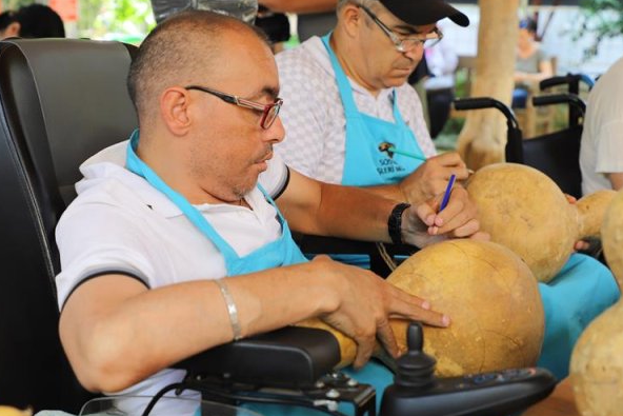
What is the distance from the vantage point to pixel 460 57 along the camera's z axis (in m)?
9.69

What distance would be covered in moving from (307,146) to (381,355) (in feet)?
3.27

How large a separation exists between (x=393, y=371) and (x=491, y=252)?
0.26 m

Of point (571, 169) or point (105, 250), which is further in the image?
point (571, 169)

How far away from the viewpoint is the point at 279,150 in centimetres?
241

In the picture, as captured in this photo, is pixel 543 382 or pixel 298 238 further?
pixel 298 238

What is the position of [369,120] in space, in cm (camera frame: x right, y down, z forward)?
(17, -25, 261)

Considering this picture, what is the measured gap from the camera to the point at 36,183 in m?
1.67

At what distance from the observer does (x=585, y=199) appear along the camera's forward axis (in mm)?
2101

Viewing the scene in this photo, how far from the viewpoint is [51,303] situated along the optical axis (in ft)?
5.51

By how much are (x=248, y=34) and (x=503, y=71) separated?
499 cm

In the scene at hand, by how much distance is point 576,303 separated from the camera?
1737 mm

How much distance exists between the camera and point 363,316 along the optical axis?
1.44 meters

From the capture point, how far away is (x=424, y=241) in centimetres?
215

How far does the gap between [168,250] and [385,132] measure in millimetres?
1177

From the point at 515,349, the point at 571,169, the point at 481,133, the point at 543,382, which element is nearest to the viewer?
the point at 543,382

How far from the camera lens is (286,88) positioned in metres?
2.47

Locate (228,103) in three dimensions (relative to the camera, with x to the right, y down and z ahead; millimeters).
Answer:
(-146, -184, 1636)

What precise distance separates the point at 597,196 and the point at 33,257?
4.09 feet

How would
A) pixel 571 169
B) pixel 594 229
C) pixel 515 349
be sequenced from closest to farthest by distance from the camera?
pixel 515 349, pixel 594 229, pixel 571 169

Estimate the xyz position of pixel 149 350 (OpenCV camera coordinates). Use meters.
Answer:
(-0.22, 0.20, 1.28)

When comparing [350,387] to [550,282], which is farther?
[550,282]

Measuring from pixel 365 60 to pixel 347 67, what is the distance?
0.06 m
